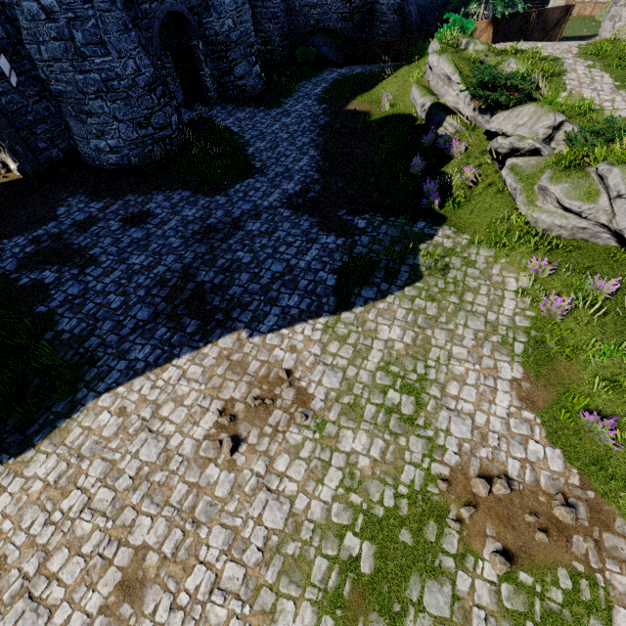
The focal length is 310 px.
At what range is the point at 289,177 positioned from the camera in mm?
12820

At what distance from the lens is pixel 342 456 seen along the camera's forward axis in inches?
238

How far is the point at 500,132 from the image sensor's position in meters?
10.9

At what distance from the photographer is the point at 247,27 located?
17.2 meters

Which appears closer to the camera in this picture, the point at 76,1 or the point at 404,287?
the point at 404,287

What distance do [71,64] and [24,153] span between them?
15.0 ft

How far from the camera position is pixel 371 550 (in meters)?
5.16

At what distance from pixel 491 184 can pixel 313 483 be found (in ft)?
36.3

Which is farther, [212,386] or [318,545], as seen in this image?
[212,386]

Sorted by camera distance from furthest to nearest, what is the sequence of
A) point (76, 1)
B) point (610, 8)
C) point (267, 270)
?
point (610, 8) → point (76, 1) → point (267, 270)

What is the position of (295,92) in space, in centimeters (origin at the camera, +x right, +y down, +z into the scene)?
(-103, -1323, 1878)

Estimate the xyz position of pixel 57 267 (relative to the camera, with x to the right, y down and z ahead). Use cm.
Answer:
(-825, -147, 1009)

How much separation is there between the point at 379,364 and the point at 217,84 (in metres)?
19.1

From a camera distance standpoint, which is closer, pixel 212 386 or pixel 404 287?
pixel 212 386

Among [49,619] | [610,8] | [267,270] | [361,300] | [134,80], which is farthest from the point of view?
[610,8]

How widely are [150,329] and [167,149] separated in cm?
1034

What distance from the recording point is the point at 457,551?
16.8 feet

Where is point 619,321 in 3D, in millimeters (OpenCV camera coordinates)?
(6996, 190, 7141)

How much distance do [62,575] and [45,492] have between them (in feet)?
4.89

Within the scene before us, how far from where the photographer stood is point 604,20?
15828 millimetres

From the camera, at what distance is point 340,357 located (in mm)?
7344

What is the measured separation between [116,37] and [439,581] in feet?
59.1

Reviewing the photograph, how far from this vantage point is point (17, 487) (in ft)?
19.6
